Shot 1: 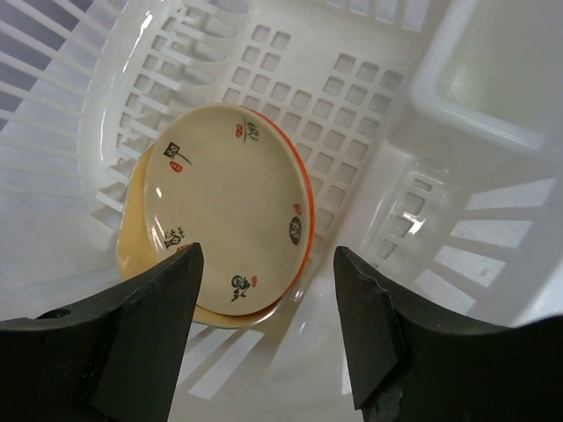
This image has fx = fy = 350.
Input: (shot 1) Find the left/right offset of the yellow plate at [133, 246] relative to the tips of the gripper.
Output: 10.7 centimeters to the left
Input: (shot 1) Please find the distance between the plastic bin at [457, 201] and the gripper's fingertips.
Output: 20.1 centimeters
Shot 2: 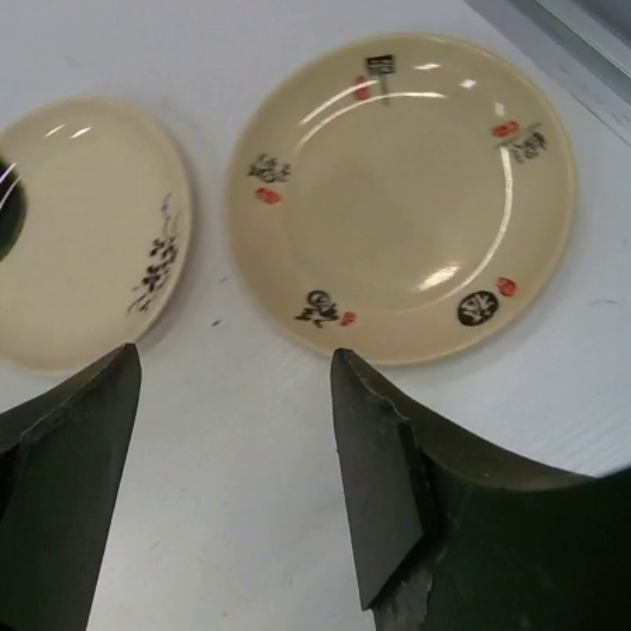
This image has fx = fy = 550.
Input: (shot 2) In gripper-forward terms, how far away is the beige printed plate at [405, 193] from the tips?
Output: 11.7 centimeters
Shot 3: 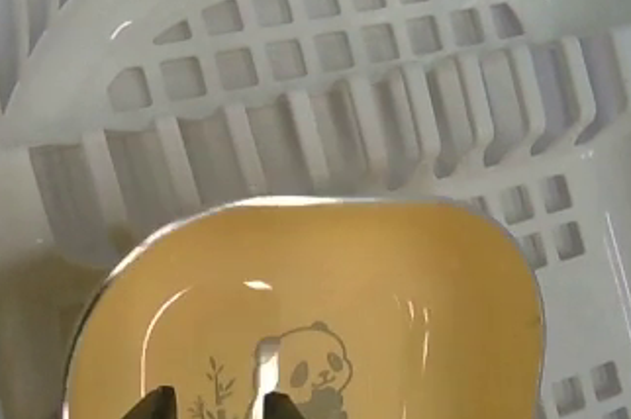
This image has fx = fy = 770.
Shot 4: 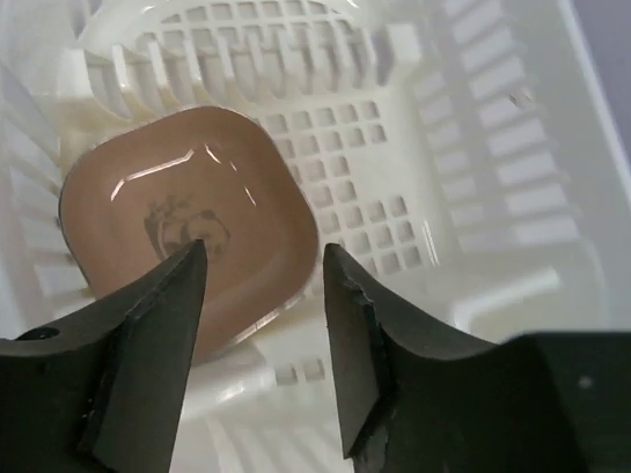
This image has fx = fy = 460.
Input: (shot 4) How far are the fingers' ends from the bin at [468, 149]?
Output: 24.1 centimeters
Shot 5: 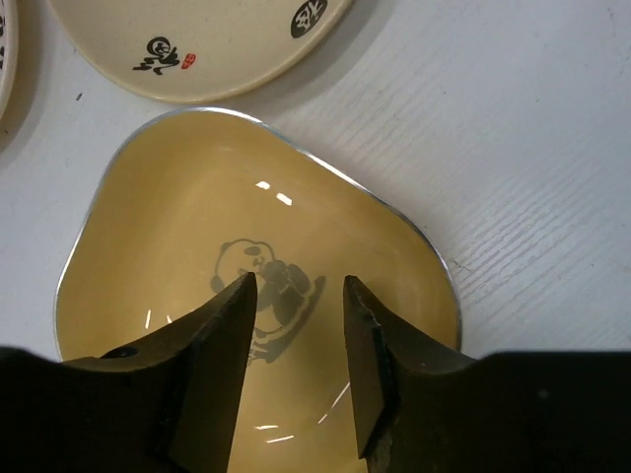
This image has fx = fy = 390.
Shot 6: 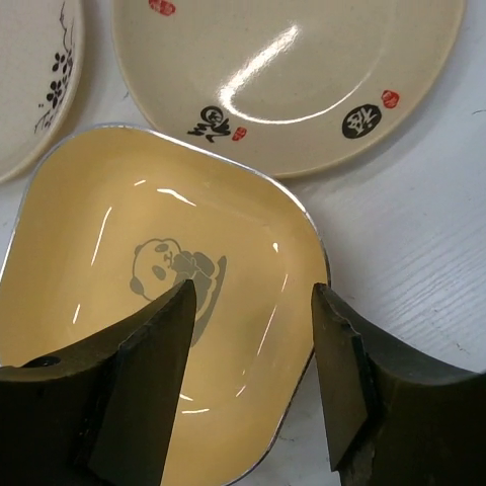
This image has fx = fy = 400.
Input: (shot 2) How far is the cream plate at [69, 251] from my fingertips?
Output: 18.6 centimeters
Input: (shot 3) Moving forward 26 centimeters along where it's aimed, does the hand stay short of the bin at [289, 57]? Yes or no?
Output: no
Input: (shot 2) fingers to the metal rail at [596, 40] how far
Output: 23.9 centimeters
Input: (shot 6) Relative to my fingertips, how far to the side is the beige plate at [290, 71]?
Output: 1.5 centimeters to the right
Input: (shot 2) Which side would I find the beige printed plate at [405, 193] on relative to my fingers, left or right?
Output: right
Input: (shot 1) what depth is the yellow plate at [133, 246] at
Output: 26.0 centimeters
